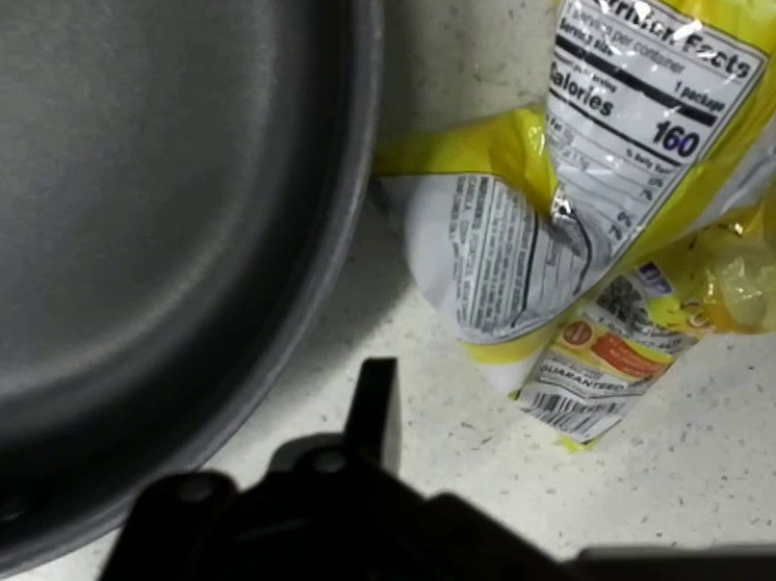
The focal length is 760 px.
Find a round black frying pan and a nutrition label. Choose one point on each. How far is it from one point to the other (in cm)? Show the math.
Round black frying pan: at (82, 97), depth ≈ 21.4 cm
Nutrition label: at (655, 76), depth ≈ 16.9 cm
Offset in the image plane ≈ 15.0 cm
Depth offset = 21.4 − 16.9 = 4.5 cm
Straight-line distance = √(offset in the image plane² + depth offset²) = √(15.0² + 4.5²) = 15.7 cm
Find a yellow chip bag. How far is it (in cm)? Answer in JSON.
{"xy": [725, 190], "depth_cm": 16.8}
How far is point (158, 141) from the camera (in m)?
0.219
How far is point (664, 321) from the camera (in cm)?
19.2
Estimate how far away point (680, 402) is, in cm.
26.7
